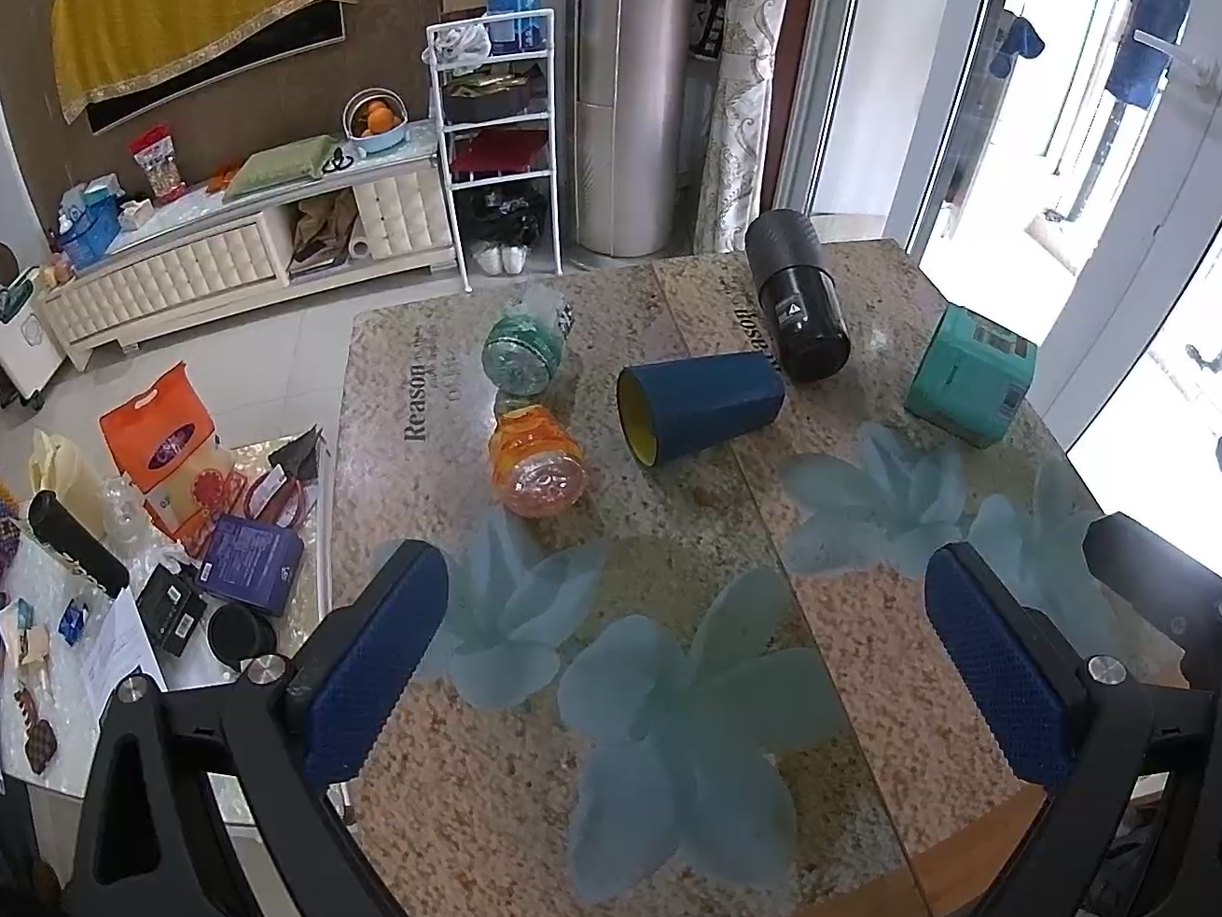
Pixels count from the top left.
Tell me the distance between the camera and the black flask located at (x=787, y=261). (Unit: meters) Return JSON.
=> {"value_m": 0.520}
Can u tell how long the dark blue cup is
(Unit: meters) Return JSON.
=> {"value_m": 0.129}
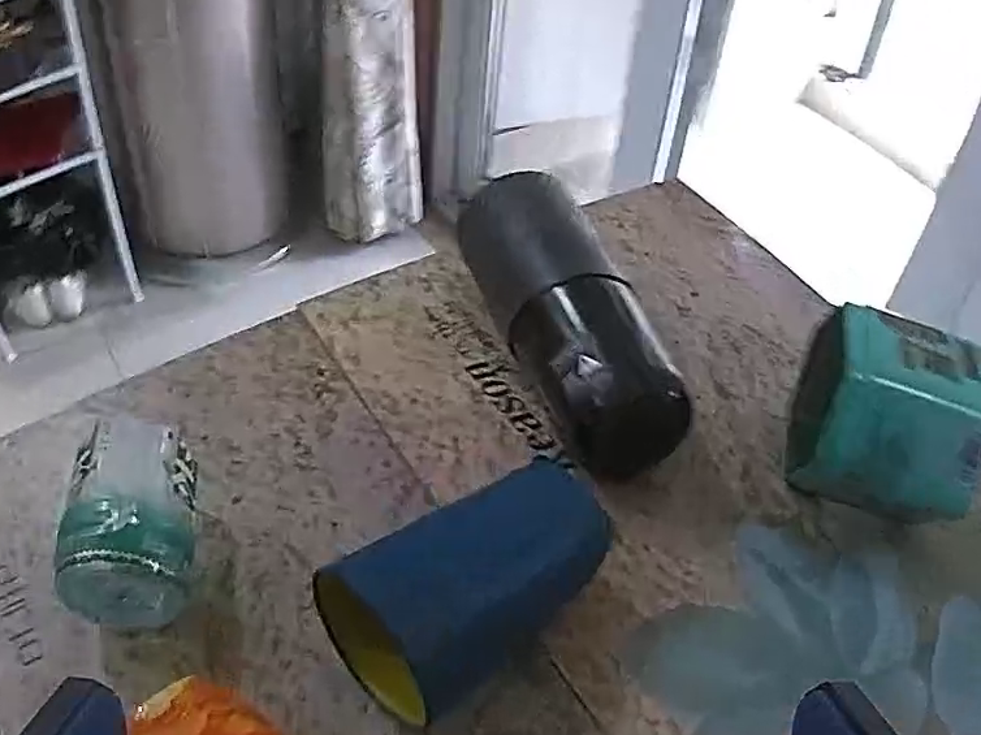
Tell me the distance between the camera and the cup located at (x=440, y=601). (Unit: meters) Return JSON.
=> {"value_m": 0.289}
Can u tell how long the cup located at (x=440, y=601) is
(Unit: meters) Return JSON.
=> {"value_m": 0.129}
